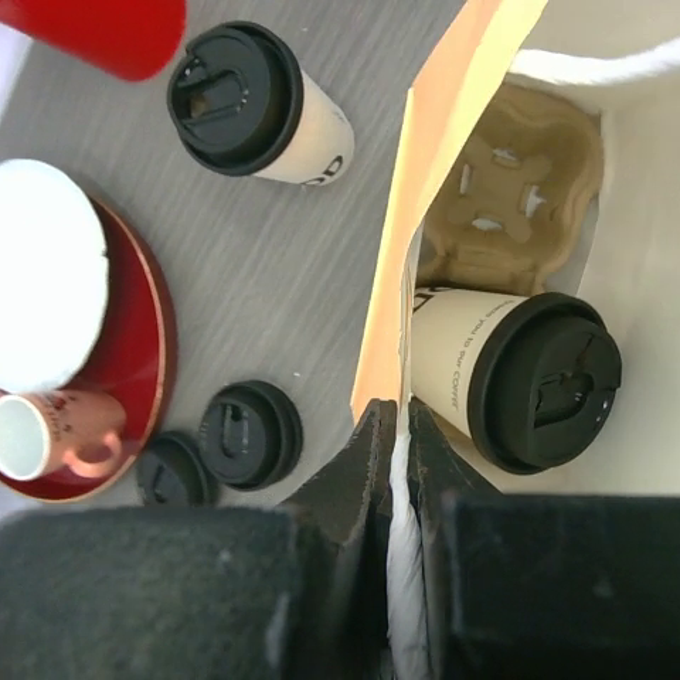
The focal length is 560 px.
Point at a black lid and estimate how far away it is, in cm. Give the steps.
Location: (235, 88)
Opposite edges: (203, 164), (269, 31)
Apparent size = sqrt((269 - 203)^2 + (164 - 31)^2) = 148 px
True size ≈ 8.6 cm
Depth = focal length * true size / apparent size = 560 * 8.6 / 148 = 32.5 cm
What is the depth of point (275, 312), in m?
0.458
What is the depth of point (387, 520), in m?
0.078
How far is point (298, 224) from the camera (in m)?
0.446
